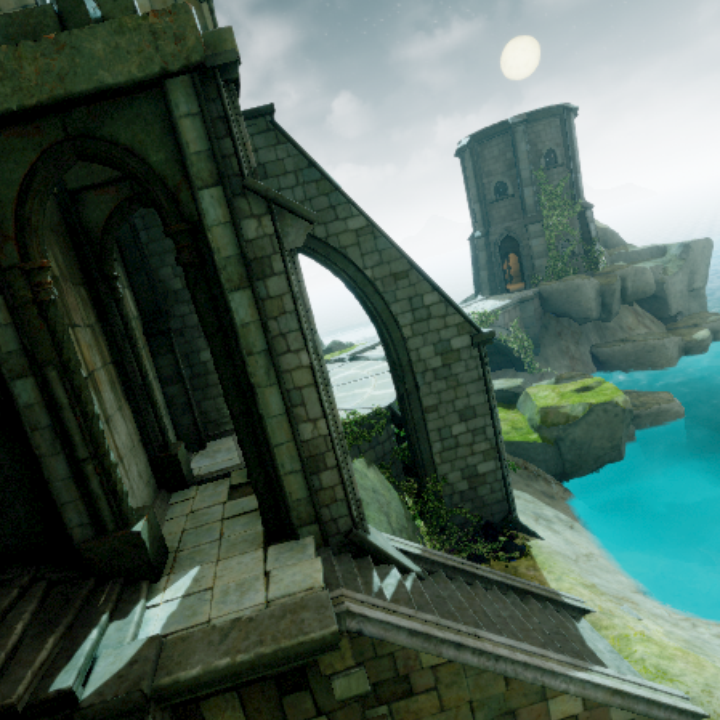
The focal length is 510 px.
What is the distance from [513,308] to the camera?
29.7 meters

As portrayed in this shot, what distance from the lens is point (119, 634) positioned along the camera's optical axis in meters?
6.34

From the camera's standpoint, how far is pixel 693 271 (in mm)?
34094

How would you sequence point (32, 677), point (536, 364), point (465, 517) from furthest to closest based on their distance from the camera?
point (536, 364)
point (465, 517)
point (32, 677)

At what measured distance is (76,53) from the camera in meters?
6.68

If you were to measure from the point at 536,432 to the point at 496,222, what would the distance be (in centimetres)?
1934

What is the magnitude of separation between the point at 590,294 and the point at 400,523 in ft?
76.3

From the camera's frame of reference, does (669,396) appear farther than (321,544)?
Yes

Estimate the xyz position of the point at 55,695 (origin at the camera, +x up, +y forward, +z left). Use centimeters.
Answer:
(-382, 525, 347)

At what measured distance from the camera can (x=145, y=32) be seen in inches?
269

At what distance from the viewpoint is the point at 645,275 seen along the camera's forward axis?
32.3 metres

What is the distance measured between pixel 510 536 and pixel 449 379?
4.11 meters

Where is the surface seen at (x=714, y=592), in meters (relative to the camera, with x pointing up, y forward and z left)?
(-5.55, 12.56, -8.30)

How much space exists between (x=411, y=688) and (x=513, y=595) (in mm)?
3725

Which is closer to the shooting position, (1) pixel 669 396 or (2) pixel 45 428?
(2) pixel 45 428

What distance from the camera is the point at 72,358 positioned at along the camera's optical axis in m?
7.36

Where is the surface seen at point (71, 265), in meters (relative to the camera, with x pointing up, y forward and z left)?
(1.91, 10.12, 5.91)

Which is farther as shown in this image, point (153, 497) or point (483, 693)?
point (153, 497)

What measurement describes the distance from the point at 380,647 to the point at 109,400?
7.08m

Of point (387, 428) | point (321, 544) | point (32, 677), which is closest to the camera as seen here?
point (32, 677)

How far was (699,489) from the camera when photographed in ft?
61.0

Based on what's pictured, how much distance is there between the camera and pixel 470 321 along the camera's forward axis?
41.4 feet

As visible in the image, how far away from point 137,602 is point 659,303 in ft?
115
